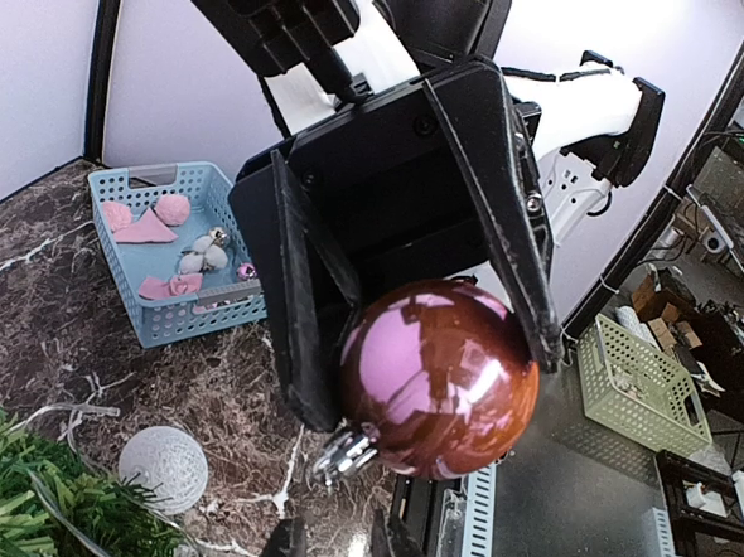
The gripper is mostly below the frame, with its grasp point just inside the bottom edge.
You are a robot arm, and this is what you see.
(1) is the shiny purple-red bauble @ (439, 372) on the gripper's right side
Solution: yes
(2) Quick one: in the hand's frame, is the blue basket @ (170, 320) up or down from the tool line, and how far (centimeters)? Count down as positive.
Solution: 11.2
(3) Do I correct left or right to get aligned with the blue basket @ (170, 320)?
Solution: left
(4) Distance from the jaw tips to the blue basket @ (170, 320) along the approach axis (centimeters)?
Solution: 34.1
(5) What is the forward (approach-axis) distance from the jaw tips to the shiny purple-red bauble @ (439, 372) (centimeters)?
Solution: 0.8
